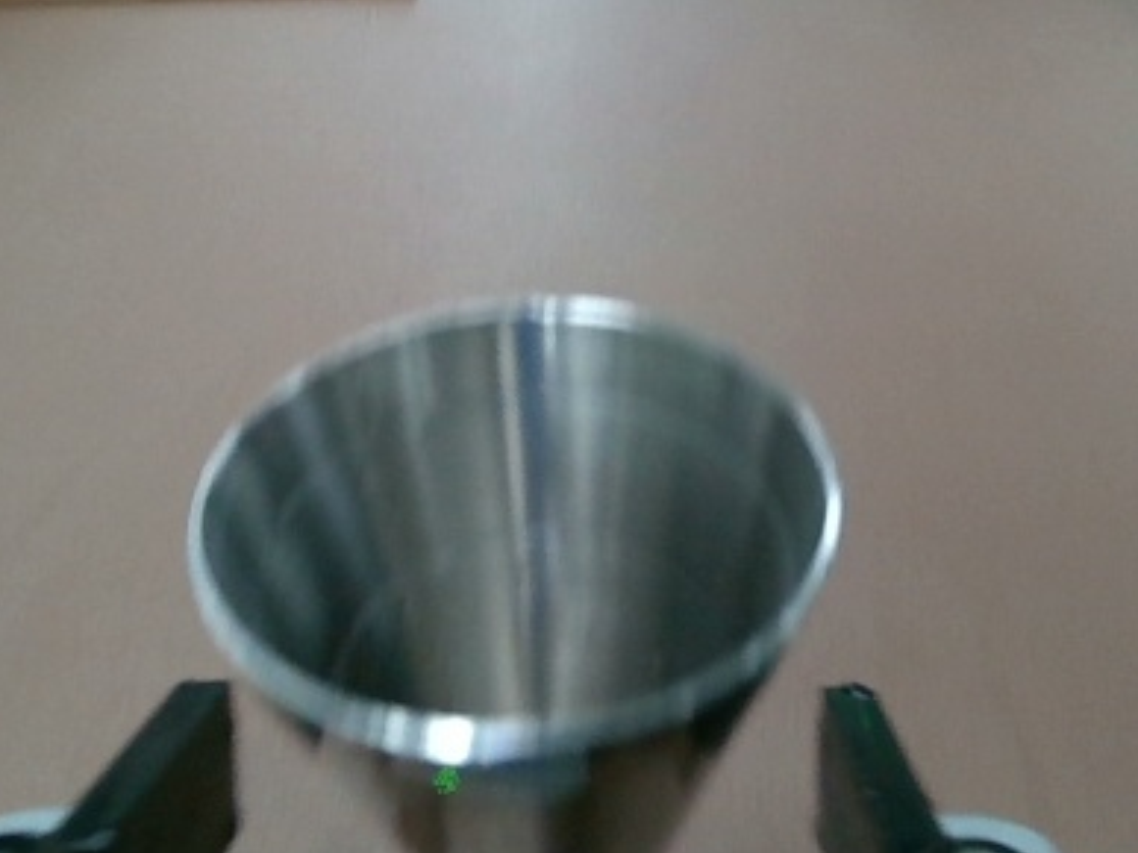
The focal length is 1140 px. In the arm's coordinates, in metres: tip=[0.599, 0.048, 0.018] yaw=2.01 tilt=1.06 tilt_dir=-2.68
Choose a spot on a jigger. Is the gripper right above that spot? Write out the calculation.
Jigger: pixel (516, 542)
Going straight down, the gripper lands at: (529, 719)
Gap right in the image ≈ 0.004 m
Gap up in the image ≈ -0.017 m, ignoring height (the point only appears above the landing spot because of the viewpoint)
Image right, in the arm's axes = (cos(yaw), sin(yaw)) = (cos(2.01), sin(2.01)) = (-0.425, 0.905)
Image up, in the arm's axes = (-sin(yaw), cos(yaw)) = (-0.905, -0.425)
Move = gap right · image right + gap up · image up = 0.004 · (-0.425, 0.905) + (-0.017) · (-0.905, -0.425) = (0.014, 0.011) m
Target = tip + move = (0.599, 0.048) + (0.014, 0.011) = (0.613, 0.059) m
Distance to move = √(0.014² + 0.011²) = 0.018 m
Lined up (within 0.02 m)? 0.018 < 0.02, so yes
